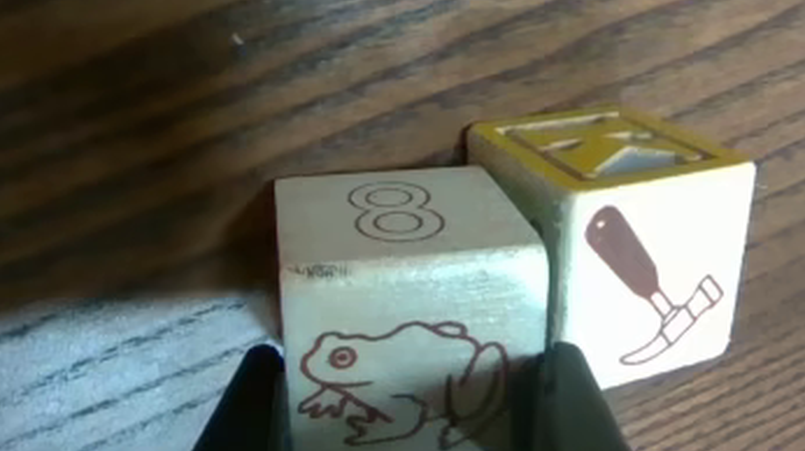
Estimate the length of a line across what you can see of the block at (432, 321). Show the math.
Physical size: about 3.0 cm
Edge pixels: (285, 331), (545, 315)
Size in the image = sqrt((545 - 285)^2 + (331 - 315)^2) = 260 px
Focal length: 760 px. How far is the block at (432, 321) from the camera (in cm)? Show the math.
Distance = focal length * physical size / size in the image = 760 * 3.0 / 260 = 8.8 cm
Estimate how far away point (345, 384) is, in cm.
8.5
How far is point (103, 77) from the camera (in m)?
0.10
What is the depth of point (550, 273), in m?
0.10
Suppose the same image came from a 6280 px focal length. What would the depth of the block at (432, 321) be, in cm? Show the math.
Distance = focal length * physical size / size in the image = 6280 * 3.0 / 260 = 72.5 cm
